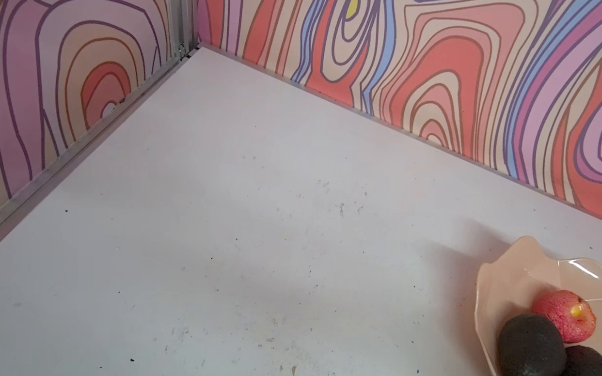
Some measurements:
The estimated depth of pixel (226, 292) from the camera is 33.4 centimeters.
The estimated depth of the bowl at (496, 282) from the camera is 37.3 centimeters.
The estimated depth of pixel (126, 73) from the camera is 52.5 centimeters.
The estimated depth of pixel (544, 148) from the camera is 56.2 centimeters.
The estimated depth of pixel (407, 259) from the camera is 41.3 centimeters.
